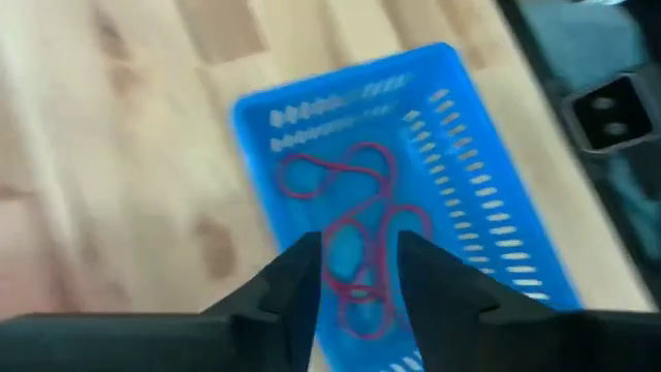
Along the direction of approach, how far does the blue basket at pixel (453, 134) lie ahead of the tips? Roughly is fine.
About 8 centimeters, forward only.
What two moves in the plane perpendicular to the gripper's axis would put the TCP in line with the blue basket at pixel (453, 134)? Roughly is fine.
The gripper should go 5 centimeters right and 2 centimeters up.
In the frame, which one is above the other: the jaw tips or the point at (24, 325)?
In the frame, the jaw tips are above the point at (24, 325).
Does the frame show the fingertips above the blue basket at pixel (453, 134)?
No.
